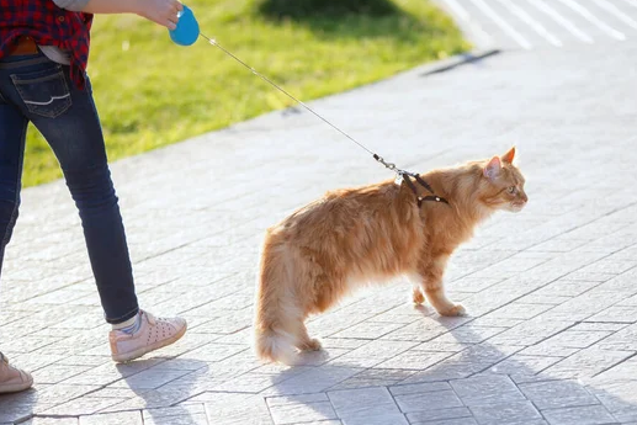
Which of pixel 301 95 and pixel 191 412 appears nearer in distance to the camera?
pixel 191 412

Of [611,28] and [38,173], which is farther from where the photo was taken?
[611,28]

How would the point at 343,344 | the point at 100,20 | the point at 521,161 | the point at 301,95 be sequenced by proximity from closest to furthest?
the point at 343,344 < the point at 521,161 < the point at 301,95 < the point at 100,20

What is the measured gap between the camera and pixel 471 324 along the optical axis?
937cm

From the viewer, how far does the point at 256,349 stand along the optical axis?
8574 mm

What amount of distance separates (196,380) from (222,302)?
1.83 meters

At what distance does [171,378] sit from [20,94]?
1398mm

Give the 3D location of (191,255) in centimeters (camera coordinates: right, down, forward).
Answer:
(-70, 24, 1190)

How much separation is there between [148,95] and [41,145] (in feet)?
10.1

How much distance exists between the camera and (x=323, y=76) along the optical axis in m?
21.9

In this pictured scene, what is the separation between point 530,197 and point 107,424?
563 centimetres

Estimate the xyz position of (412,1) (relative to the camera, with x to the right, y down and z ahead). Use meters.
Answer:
(1.23, -2.78, 28.31)

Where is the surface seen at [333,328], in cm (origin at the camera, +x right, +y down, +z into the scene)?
(7, 51, 954)

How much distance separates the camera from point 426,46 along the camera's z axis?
23.2m

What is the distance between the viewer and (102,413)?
8064mm

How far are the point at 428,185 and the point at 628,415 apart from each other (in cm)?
232

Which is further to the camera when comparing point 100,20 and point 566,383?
point 100,20

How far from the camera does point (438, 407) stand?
25.3ft

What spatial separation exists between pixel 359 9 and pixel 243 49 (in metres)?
4.09

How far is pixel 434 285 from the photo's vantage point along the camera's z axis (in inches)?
373

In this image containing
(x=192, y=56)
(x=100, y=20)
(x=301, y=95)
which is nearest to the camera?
(x=301, y=95)

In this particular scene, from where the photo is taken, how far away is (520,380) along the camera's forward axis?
8.05 meters

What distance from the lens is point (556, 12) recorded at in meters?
25.2
